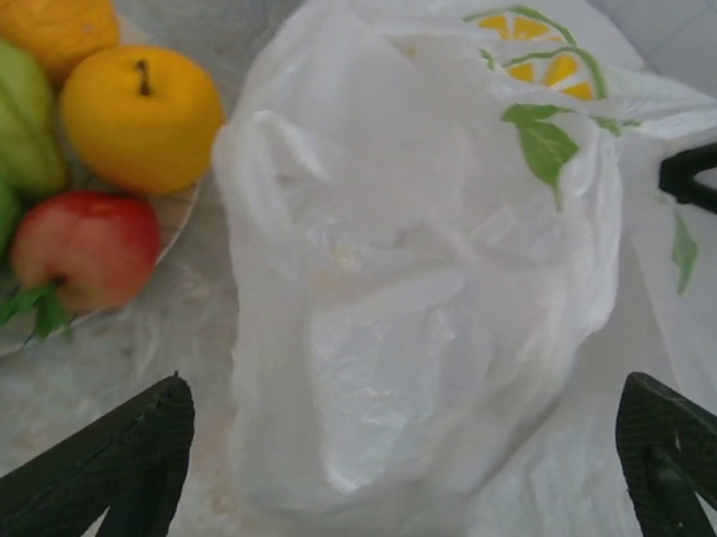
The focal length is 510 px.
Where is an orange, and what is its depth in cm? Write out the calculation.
Location: (141, 104)
Edge pixels: (116, 186), (162, 48)
Apparent size = sqrt((162 - 116)**2 + (186 - 48)**2) = 145 px
Real size ~ 7.6 cm
Distance = focal length * real size / apparent size = 510 * 7.6 / 145 = 26.7 cm
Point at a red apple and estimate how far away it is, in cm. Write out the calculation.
Location: (89, 243)
Edge pixels: (85, 191), (85, 311)
Apparent size = 311 - 191 = 120 px
Real size ~ 5.7 cm
Distance = focal length * real size / apparent size = 510 * 5.7 / 120 = 24.2 cm
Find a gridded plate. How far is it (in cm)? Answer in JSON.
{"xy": [172, 208], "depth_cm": 29.7}
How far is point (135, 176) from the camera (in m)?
0.26
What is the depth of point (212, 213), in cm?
31.9
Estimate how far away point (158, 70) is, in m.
0.26
